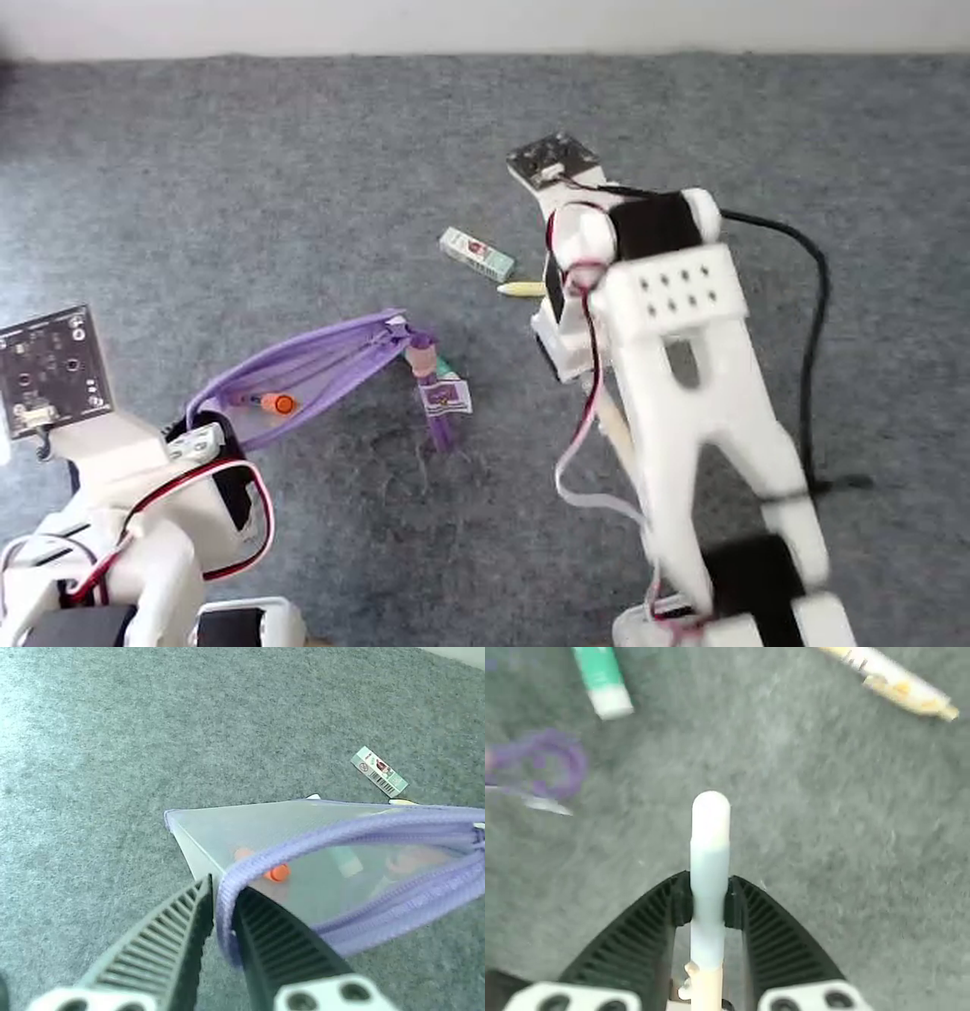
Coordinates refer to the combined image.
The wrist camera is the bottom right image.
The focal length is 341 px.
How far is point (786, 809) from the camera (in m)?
0.225
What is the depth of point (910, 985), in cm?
27.2
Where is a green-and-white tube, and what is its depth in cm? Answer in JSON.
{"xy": [601, 677], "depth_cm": 18.2}
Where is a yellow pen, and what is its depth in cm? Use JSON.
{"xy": [887, 678], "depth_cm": 19.3}
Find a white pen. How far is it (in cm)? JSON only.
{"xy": [710, 843], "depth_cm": 11.5}
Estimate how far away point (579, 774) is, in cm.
21.8
